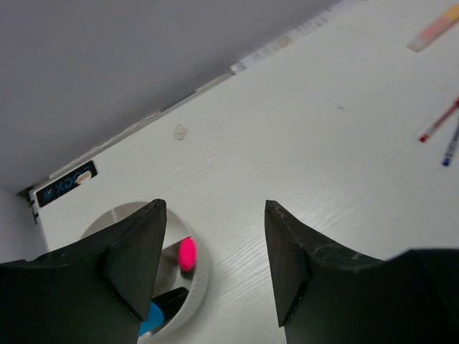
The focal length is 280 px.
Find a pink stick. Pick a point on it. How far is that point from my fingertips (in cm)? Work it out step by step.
Where the fingertips would meet: pixel (213, 206), depth ~ 14.9 cm
Pink stick: pixel (186, 253), depth ~ 28.1 cm
Forward = object depth - fingertip depth = 28.1 - 14.9 = 13.2 cm
Right of the fingertips ~ -3.2 cm
Down from the fingertips ~ 6.2 cm
Total distance = sqrt(forward**2 + right**2 + down**2) = sqrt(13.2**2 + (-3.2)**2 + 6.2**2) = 14.9 cm
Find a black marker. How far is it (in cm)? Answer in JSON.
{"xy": [171, 301], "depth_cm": 29.0}
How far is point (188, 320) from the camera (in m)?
0.357
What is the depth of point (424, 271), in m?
0.033
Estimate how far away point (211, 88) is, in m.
0.513
